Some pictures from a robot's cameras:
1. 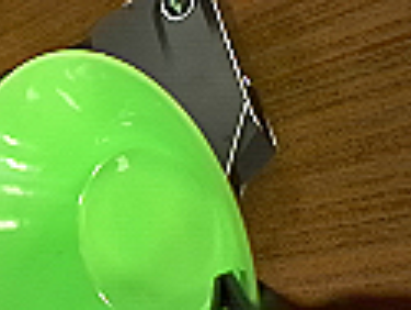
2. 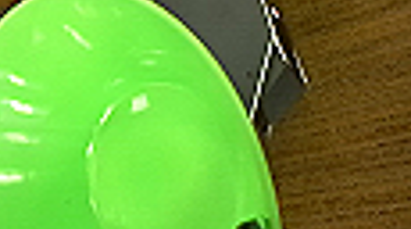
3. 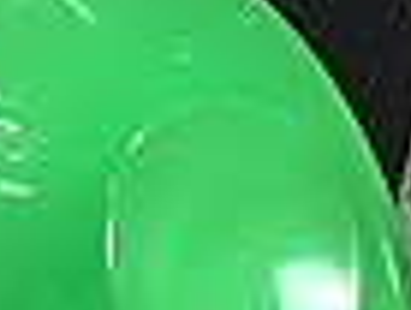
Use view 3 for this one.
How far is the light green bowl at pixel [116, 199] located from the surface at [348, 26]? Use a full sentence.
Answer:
The direct distance between the light green bowl at pixel [116, 199] and the surface at [348, 26] works out to 11.5in.
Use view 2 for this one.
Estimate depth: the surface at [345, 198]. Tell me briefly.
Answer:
The depth of the surface at [345, 198] is 27.0in.
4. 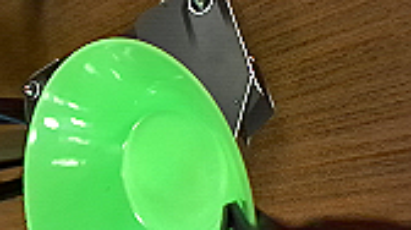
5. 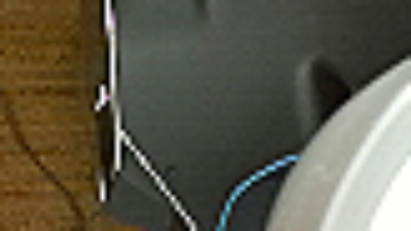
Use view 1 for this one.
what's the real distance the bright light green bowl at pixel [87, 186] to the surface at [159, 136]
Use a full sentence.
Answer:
The vector from the bright light green bowl at pixel [87, 186] to the surface at [159, 136] has a length of 2.5in.
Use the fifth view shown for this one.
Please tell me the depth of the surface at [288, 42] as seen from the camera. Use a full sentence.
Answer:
The z-distance from the camera to the surface at [288, 42] is 19.0in.
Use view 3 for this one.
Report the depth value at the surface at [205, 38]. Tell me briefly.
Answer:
The camera is separated from the surface at [205, 38] by 6.4in.
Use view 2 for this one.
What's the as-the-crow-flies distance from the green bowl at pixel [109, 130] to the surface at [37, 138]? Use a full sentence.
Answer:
A straight line from the green bowl at pixel [109, 130] to the surface at [37, 138] would be 1.5in long.
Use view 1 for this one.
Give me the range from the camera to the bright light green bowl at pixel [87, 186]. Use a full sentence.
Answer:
The distance from the camera to the bright light green bowl at pixel [87, 186] comes out to 7.3in.
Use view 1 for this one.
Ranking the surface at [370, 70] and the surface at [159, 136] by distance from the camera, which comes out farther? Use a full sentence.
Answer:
When the surface at [370, 70] and the surface at [159, 136] are compared by camera distance, the farther is the surface at [370, 70].
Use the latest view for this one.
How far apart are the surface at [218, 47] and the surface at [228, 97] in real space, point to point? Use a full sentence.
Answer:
A straight line from the surface at [218, 47] to the surface at [228, 97] would be 2.2in long.
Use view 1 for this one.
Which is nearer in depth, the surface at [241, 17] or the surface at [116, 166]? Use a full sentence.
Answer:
Comparing how far the surface at [241, 17] and the surface at [116, 166] are from the camera, the nearer is the surface at [116, 166].
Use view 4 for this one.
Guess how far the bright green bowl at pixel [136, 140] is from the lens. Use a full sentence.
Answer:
Along the camera's viewing axis, the bright green bowl at pixel [136, 140] is 7.3in out.
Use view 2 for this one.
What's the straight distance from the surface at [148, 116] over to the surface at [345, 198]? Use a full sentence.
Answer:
The distance of the surface at [148, 116] from the surface at [345, 198] is about 24.7in.
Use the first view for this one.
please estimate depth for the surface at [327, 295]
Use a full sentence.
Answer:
Seen from the camera, the surface at [327, 295] lies at a depth of 29.3in.
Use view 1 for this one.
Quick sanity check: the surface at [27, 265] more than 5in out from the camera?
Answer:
Yes
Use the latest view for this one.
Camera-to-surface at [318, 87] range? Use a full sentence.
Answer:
The distance between the lens and the surface at [318, 87] is 18.8in.
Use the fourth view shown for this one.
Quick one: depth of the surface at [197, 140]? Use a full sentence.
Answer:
From where the picture was taken, the surface at [197, 140] is about 6.5in away.
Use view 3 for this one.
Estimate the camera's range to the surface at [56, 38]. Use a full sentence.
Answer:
Relative to the camera, the surface at [56, 38] sits at a depth of 7.2in.
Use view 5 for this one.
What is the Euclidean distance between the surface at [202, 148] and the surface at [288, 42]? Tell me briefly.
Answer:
Straight-line distance, the surface at [202, 148] to the surface at [288, 42]: 5.9in.
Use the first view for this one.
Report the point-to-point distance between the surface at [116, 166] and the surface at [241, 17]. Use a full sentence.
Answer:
The distance from the surface at [116, 166] to the surface at [241, 17] is 26.3in.
